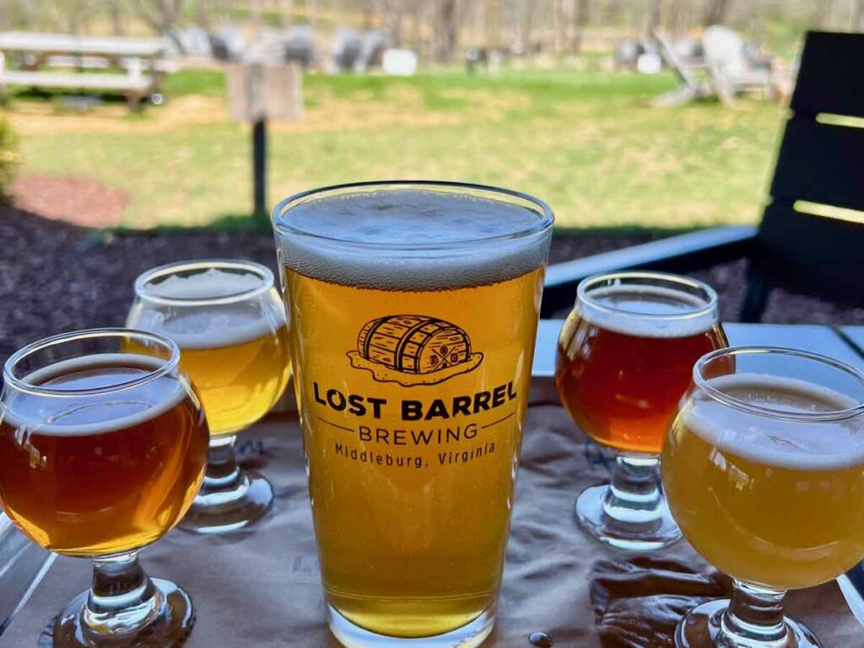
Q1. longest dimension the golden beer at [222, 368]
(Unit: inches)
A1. 4.4

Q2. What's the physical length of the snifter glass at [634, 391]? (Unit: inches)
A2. 4.5

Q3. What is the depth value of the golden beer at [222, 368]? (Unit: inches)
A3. 21.1

